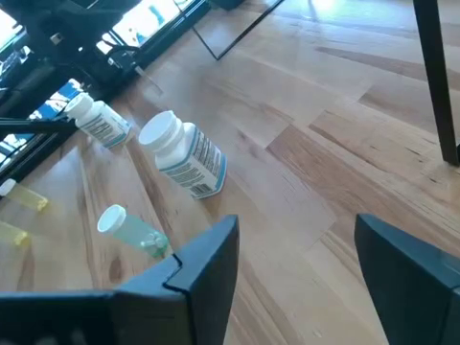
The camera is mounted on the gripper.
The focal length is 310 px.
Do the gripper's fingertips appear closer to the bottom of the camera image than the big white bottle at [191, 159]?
yes

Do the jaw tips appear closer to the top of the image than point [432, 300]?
yes

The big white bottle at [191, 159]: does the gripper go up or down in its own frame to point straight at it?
down

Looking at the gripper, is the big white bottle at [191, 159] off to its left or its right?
left

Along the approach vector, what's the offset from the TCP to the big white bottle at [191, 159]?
~171 millimeters

